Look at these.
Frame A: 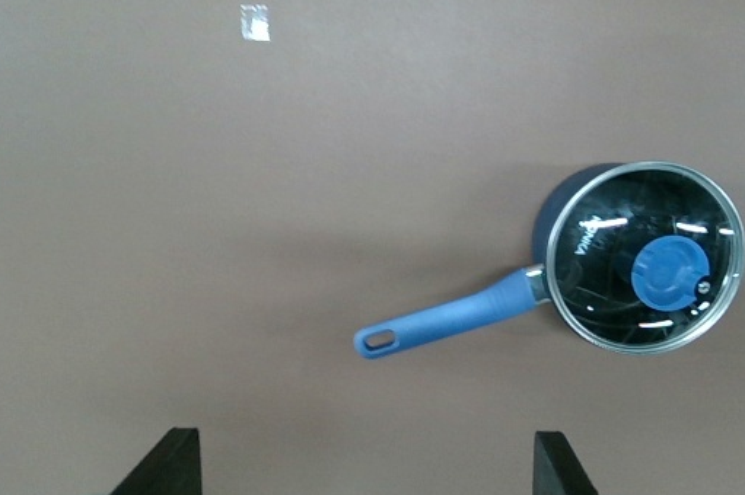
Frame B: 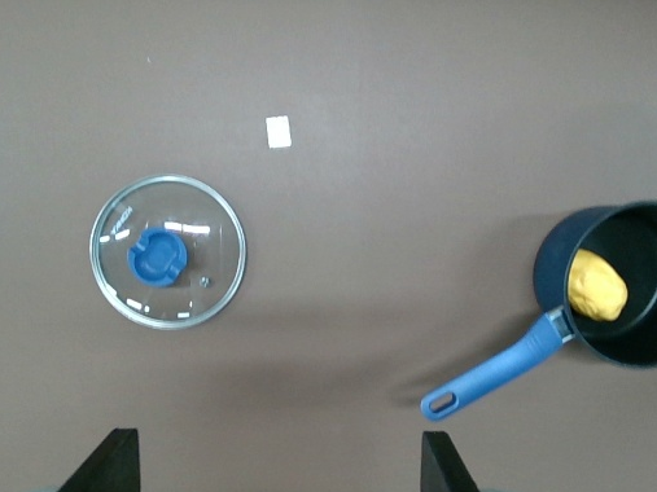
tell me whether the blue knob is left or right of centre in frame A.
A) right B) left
A
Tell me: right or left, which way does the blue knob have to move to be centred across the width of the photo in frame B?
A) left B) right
B
